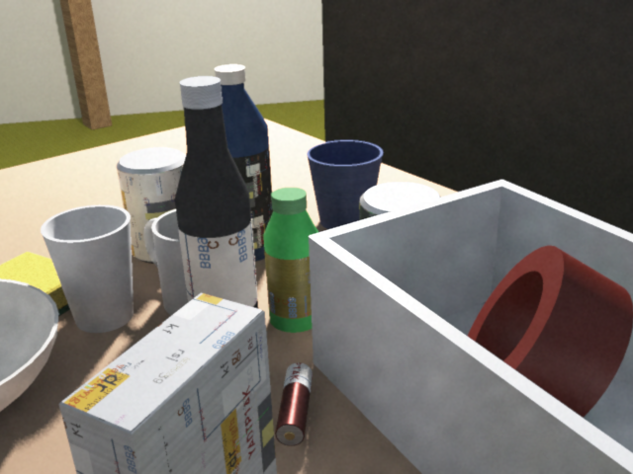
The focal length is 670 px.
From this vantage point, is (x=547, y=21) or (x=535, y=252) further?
(x=547, y=21)

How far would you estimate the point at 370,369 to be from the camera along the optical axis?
48.2 cm

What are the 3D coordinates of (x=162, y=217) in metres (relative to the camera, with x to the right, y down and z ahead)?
(-0.147, -0.018, 0.640)

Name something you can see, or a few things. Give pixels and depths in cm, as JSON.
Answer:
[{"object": "bottle", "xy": [289, 261], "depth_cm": 57.5}, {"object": "cup", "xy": [342, 180], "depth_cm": 74.8}]

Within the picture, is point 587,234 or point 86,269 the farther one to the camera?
point 86,269

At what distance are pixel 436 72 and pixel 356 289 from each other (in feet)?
2.385

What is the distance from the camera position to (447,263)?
0.592 metres

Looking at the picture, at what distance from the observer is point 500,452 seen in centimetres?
37.5

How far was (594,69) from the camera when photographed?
2.917 ft

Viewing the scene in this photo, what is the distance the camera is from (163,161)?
701 mm

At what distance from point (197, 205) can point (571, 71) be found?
2.048 ft

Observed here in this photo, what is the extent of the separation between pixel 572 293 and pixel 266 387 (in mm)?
182

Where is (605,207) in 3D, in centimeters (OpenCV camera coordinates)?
(39.9, -4.0, 93.7)

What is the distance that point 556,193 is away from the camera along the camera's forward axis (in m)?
0.994

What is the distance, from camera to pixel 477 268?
24.23 inches

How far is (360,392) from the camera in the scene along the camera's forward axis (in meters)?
0.505

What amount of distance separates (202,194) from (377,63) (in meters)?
0.777

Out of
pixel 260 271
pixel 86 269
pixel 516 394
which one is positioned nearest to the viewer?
pixel 516 394
